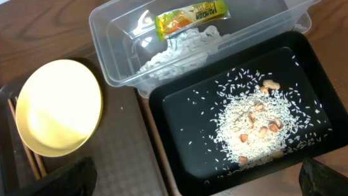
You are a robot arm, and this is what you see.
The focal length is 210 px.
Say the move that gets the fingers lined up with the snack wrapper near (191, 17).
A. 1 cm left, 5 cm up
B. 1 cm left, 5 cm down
A.
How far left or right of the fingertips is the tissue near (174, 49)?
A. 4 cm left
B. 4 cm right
A.
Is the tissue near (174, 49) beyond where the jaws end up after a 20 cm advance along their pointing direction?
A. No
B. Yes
B.
